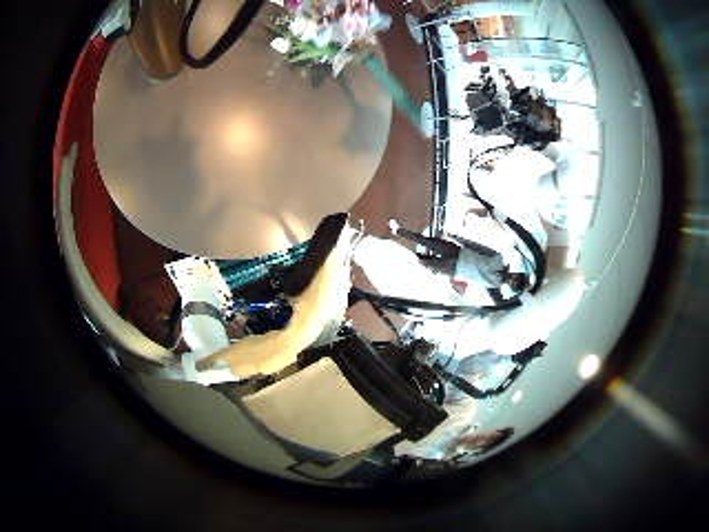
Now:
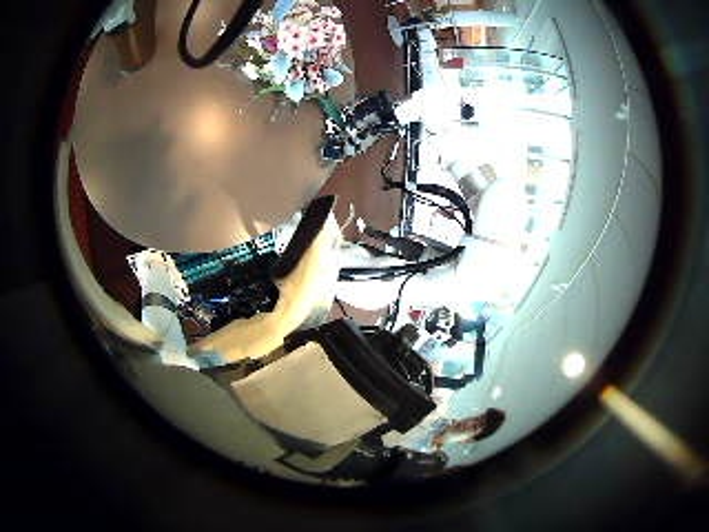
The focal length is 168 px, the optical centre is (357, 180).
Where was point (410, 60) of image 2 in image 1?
[433, 58]
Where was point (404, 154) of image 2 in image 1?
[434, 152]
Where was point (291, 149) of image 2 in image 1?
[336, 154]
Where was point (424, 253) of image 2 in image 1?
[457, 253]
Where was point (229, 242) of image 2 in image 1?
[277, 247]
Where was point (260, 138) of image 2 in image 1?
[306, 144]
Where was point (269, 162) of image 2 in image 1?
[316, 168]
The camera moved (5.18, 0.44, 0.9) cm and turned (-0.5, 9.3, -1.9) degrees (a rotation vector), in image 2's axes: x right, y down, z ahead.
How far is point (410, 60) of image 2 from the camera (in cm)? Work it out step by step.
In image 1: (433, 58)
Lens distortion: too large to triangulate
Depth by eye: about 270.4 cm
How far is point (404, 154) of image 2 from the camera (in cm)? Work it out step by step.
In image 1: (434, 152)
Lens distortion: small
With the camera's turn undone = (434, 152) rotated by (0.5, -9.3, 1.9) degrees = (404, 154)
Disparity in x = 404 - 404 = 0 px, too small to triangulate
Depth by eye: about 322.8 cm
